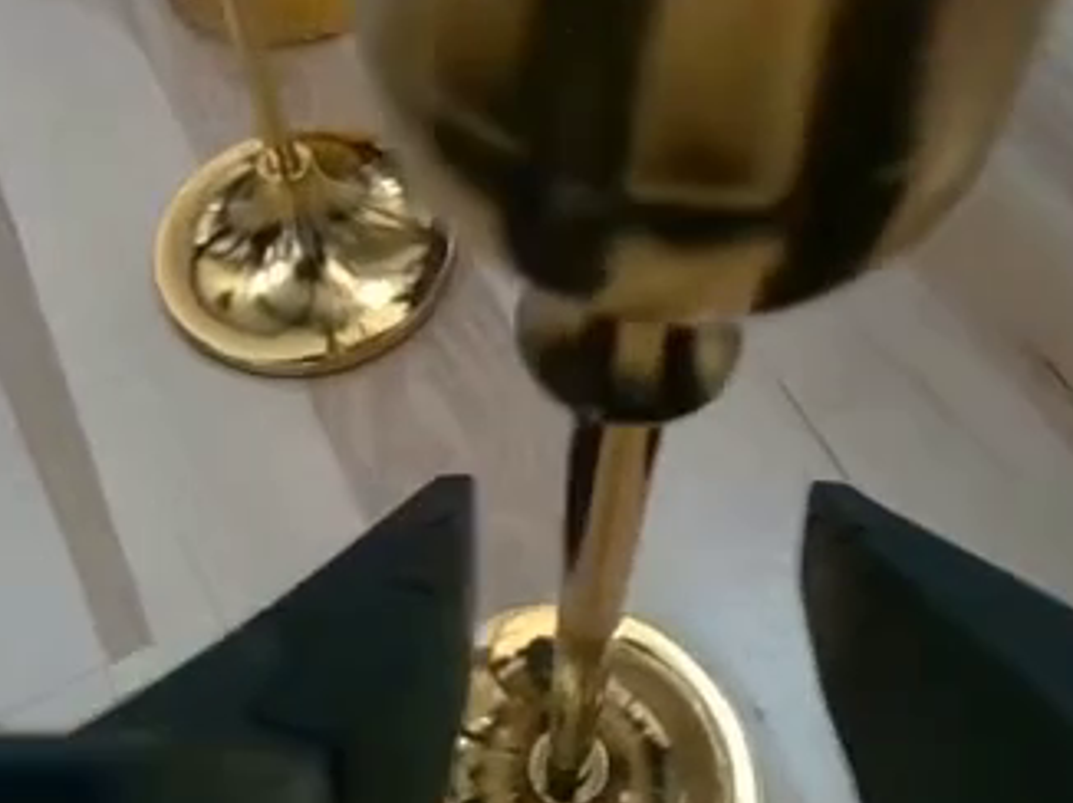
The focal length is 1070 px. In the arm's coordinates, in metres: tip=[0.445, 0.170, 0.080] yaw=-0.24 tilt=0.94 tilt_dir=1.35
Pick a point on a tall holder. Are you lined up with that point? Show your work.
Tall holder: at (301, 255)
Spot straight below the gripper: (647, 524)
Gap right in the image ≈ -0.064 m
Gap up in the image ≈ 0.096 m
Image right, in the arm's axes = (cos(yaw), sin(yaw)) = (cos(-0.24), sin(-0.24)) = (0.971, -0.238)
Image up, in the arm's axes = (-sin(yaw), cos(yaw)) = (0.238, 0.971)
Move = gap right × image right + gap up × image up = -0.064 × (0.971, -0.238) + 0.096 × (0.238, 0.971) = (-0.039, 0.108) m
Goal = tip + move = (0.445, 0.170) + (-0.039, 0.108) = (0.406, 0.278) m
Length of the move = √((-0.039)² + 0.108²) = 0.115 m
Lined up (within 0.02 m)? 0.115 ≥ 0.02, so no
